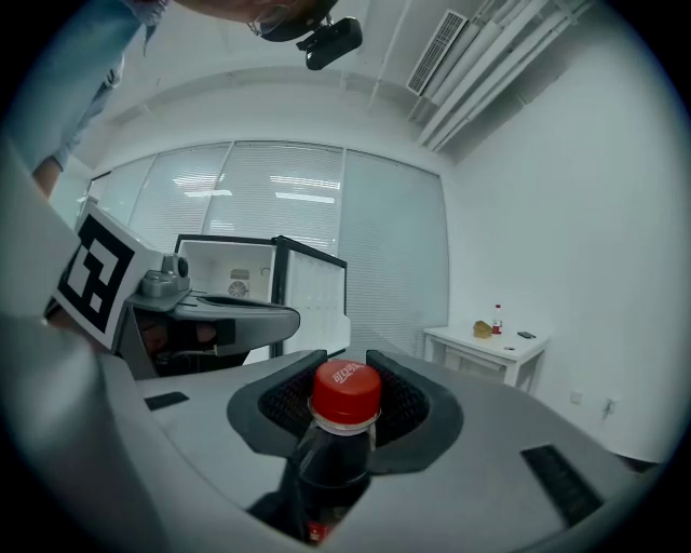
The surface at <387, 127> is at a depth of 148.1 centimetres.
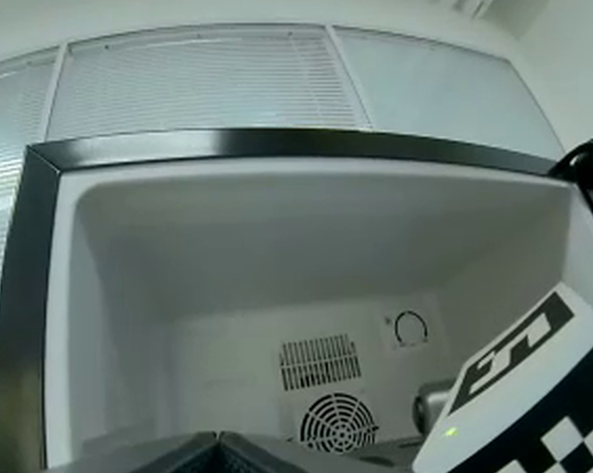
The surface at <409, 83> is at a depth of 125.4 centimetres.
